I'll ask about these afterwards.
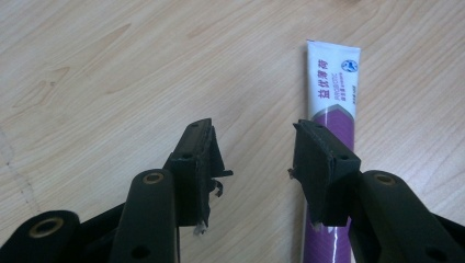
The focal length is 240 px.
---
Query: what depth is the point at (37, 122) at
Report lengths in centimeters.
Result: 21.3cm
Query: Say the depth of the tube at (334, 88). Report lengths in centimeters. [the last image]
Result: 17.9cm
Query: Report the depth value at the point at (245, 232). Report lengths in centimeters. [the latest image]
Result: 17.2cm
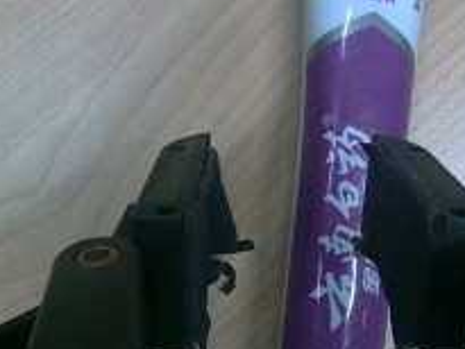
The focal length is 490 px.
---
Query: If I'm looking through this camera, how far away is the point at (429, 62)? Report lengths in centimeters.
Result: 15.6cm
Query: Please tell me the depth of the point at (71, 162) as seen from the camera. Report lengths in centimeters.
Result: 16.1cm
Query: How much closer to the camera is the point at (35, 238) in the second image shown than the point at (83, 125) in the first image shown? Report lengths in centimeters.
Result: 4.7cm
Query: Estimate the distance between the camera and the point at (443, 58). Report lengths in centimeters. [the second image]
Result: 15.6cm
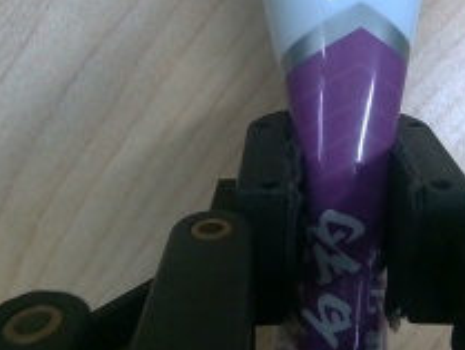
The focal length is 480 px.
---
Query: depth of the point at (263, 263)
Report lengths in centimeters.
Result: 8.0cm
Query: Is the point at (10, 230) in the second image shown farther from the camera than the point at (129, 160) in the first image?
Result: No
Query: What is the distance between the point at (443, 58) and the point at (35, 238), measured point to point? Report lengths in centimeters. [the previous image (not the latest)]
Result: 14.4cm
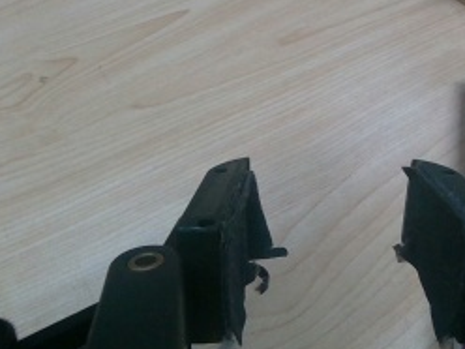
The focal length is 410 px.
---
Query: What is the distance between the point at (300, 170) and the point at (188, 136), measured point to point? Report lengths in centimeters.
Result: 6.2cm
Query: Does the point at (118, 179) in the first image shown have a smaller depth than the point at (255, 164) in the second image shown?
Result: No
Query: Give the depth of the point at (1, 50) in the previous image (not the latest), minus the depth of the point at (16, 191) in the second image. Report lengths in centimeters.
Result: -4.7cm
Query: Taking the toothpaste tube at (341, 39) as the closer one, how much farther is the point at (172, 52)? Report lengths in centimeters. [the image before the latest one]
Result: 3.4cm
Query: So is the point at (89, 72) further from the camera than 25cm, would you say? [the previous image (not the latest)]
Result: No
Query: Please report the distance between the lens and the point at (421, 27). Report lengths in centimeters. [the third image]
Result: 10.6cm
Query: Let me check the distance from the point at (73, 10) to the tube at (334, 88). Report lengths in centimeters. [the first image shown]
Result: 27.0cm
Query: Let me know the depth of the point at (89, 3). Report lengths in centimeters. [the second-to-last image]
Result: 11.1cm
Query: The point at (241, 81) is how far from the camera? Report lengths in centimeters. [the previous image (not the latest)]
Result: 11.2cm
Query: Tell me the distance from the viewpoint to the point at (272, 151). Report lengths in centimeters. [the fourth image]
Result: 20.8cm
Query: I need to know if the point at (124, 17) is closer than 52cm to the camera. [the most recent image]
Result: Yes
